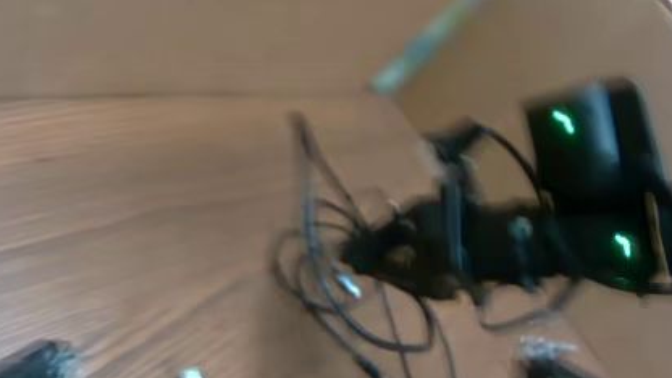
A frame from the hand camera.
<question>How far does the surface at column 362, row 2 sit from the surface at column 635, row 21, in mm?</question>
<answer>It comes to 429 mm.</answer>
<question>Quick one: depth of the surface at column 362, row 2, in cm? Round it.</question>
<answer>Roughly 76 cm.</answer>
